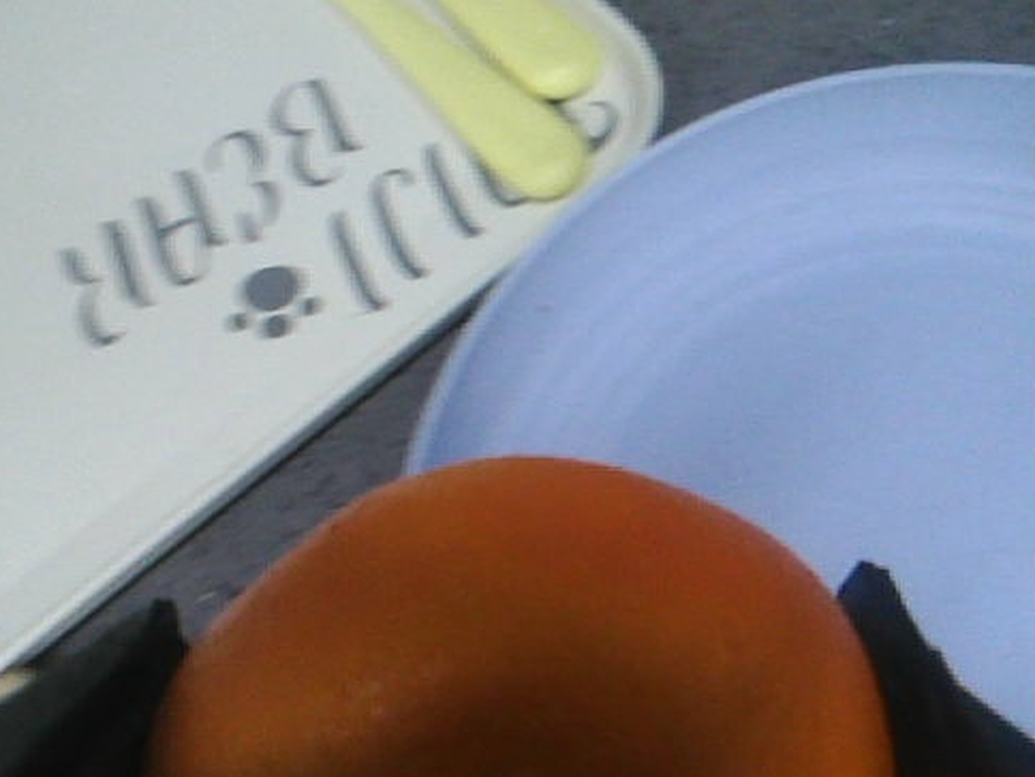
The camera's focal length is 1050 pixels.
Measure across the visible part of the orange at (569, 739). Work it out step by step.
Actual span ≈ 6.4 cm
Edges: (152, 739), (888, 739)
Span in pixels = 888 − 152 = 736 px
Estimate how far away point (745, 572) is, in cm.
9.1
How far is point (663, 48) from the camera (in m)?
0.274
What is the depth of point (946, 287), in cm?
23.8
